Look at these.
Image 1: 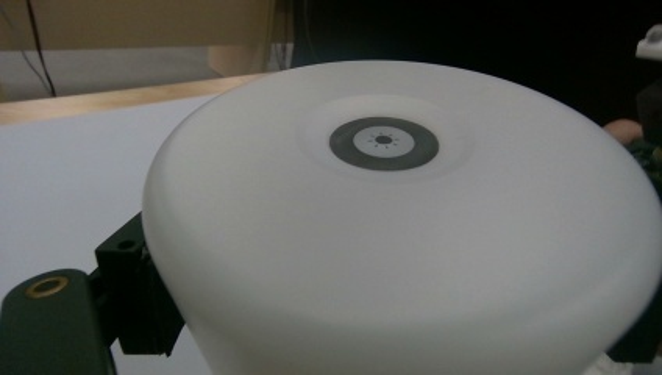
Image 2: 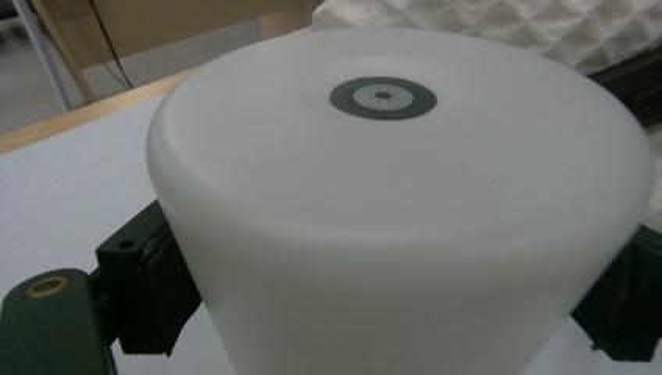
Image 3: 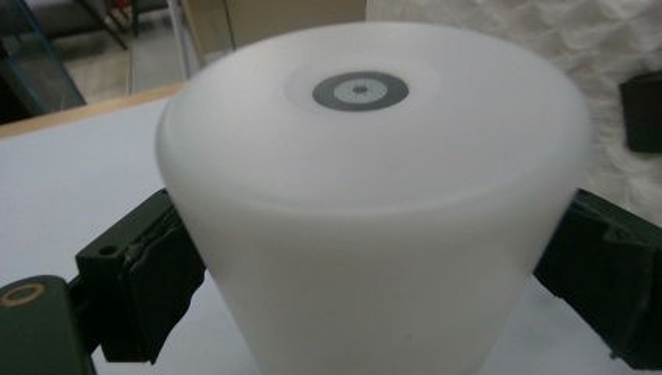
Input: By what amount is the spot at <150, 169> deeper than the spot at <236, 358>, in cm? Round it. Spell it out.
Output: eleven centimetres
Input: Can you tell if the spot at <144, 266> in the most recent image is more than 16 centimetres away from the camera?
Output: nope
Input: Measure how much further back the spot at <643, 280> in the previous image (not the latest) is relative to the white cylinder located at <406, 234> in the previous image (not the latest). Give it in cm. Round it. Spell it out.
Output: two centimetres
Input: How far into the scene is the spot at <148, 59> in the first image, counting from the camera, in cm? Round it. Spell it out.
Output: two hundred six centimetres
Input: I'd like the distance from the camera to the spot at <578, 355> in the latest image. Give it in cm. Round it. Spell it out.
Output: fourteen centimetres
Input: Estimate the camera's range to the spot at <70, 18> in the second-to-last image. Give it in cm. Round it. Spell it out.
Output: one hundred seventeen centimetres
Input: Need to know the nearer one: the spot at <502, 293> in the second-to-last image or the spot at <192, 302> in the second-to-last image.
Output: the spot at <502, 293> in the second-to-last image
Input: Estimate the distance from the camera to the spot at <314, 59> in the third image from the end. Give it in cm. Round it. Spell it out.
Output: one hundred thirty-eight centimetres
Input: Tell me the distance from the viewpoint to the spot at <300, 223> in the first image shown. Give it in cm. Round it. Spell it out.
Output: six centimetres
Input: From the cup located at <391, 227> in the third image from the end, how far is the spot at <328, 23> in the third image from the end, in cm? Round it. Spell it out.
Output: one hundred thirty-four centimetres
